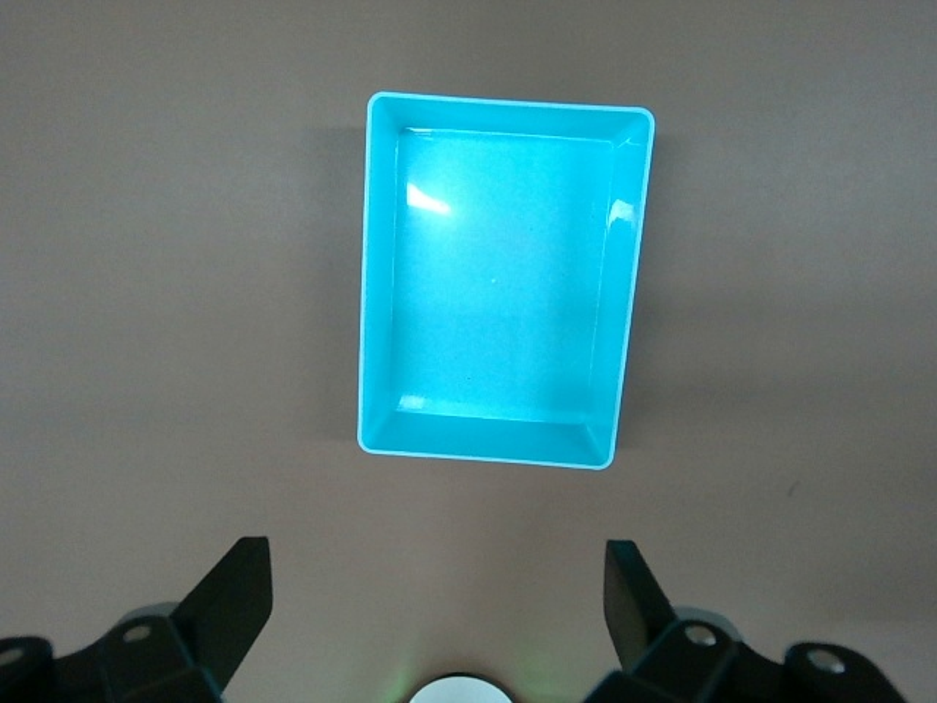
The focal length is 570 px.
How far do the arm's fingertips sit from the blue container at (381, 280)? Roughly is fine. Answer: 43cm.
